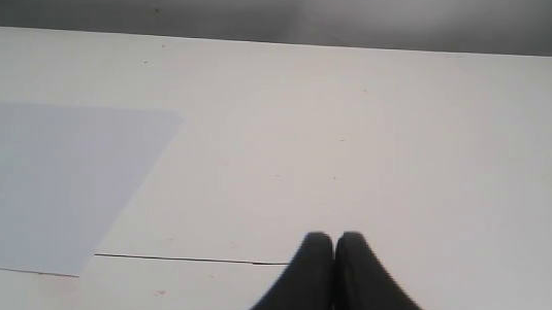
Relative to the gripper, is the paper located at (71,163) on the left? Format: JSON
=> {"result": true}
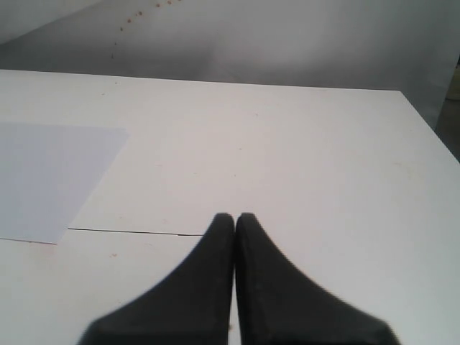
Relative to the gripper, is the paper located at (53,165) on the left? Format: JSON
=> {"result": true}
